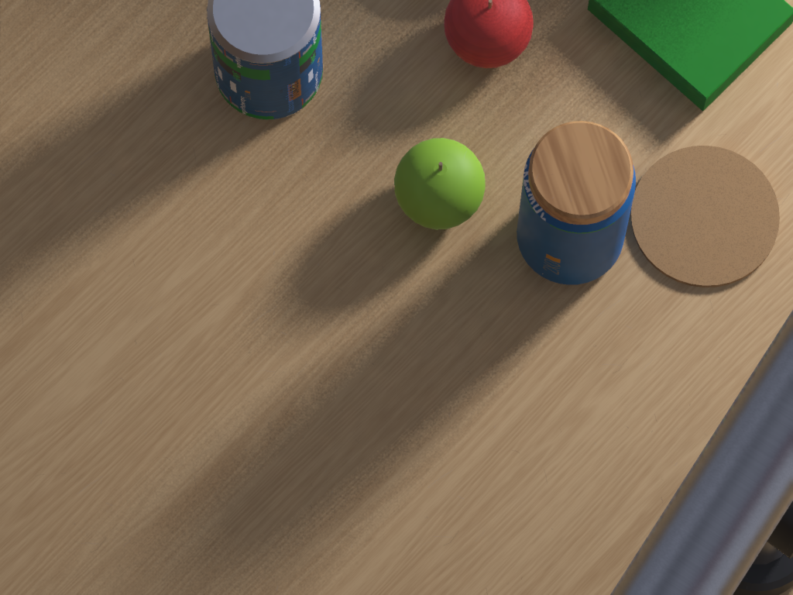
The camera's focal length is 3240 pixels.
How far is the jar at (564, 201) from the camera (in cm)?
206.2
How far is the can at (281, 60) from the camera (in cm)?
220.0
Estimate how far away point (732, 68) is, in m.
2.189
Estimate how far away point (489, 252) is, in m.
2.173
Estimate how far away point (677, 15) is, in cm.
220.1
